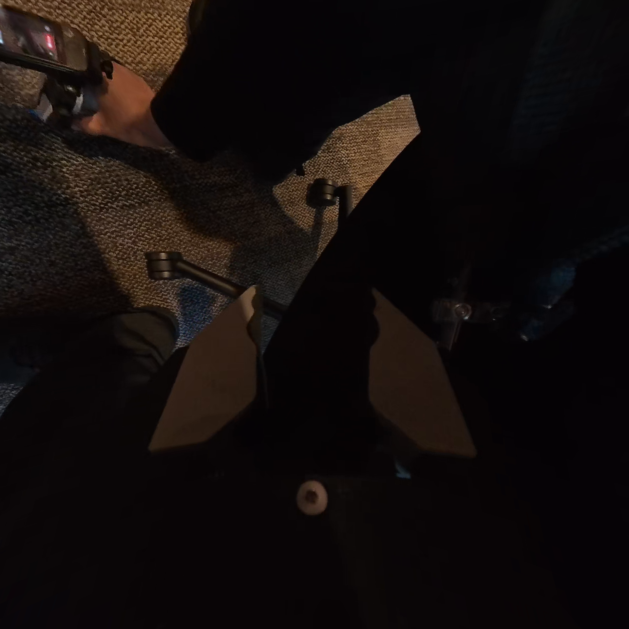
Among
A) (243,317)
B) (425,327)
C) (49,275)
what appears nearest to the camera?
(243,317)

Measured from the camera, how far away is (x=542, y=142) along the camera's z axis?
0.315 ft

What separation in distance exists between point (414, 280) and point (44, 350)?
0.58m

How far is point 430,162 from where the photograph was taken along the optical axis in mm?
144

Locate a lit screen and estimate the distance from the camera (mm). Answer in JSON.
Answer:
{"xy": [34, 41], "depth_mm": 260}

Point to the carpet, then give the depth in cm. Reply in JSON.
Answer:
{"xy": [102, 204], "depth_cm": 44.9}

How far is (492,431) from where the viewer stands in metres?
0.07

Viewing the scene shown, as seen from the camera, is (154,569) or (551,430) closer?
(154,569)

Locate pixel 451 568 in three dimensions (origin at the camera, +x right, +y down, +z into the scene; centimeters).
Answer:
(2.2, 4.0, 4.2)

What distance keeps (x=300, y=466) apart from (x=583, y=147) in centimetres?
19.2

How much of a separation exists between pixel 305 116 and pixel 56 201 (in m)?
0.42

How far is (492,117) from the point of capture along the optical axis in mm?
105

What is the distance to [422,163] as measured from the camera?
15.2 cm

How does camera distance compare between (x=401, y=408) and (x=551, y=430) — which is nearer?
(x=401, y=408)

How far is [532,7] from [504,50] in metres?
0.01

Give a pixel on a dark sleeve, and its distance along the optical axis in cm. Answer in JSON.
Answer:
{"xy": [272, 85], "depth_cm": 26.2}

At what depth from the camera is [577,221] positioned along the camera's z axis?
9.1 centimetres

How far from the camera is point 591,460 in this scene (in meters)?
0.09

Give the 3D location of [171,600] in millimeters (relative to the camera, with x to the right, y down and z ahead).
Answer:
(-21, 42, 39)

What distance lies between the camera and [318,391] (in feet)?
0.59
